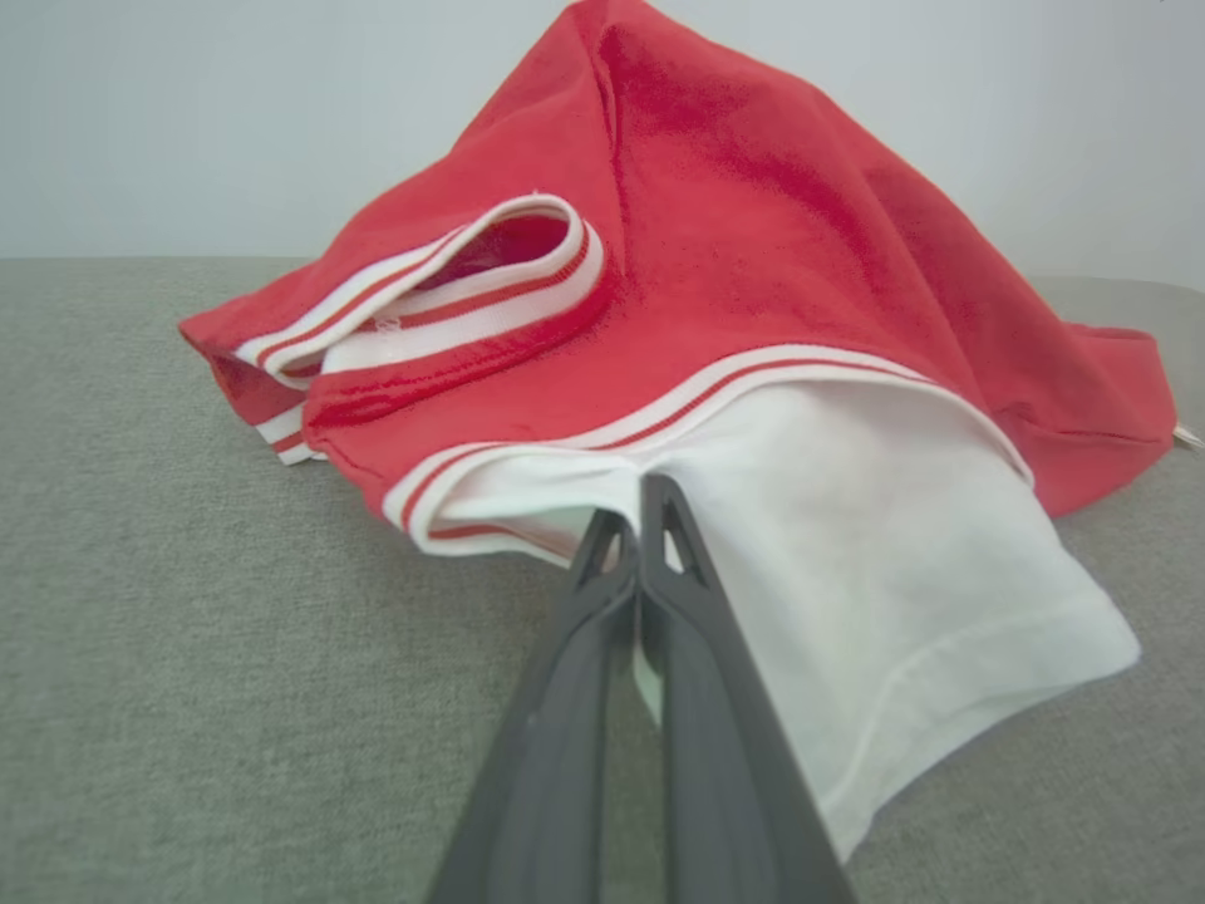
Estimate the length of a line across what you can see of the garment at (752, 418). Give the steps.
Actual size ≈ 21.8 cm
Endpoints: (411, 178), (1113, 671)
Apparent size = √((1113 - 411)² + (671 - 178)²) = 858 px
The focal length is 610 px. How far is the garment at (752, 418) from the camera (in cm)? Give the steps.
Depth = focal length · actual size / apparent size = 610 · 21.8 / 858 = 15.5 cm
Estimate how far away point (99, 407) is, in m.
0.203
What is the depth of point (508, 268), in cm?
15.1
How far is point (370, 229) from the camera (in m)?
0.163
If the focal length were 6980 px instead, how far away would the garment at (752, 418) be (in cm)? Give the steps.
Depth = focal length · actual size / apparent size = 6980 · 21.8 / 858 = 177.3 cm
